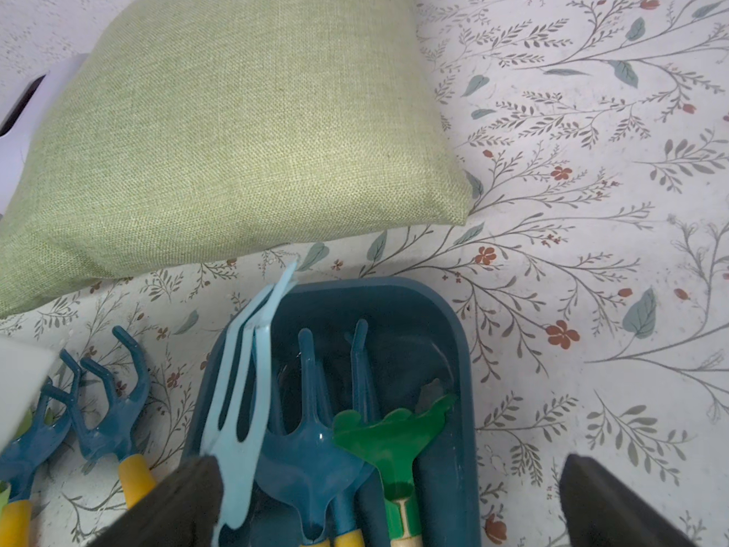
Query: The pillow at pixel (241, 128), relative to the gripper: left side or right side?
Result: left
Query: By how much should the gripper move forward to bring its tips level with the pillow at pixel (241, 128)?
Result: 20.0 centimetres
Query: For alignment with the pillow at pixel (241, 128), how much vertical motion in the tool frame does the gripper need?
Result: 5.6 centimetres up
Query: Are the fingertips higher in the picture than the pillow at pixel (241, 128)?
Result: no
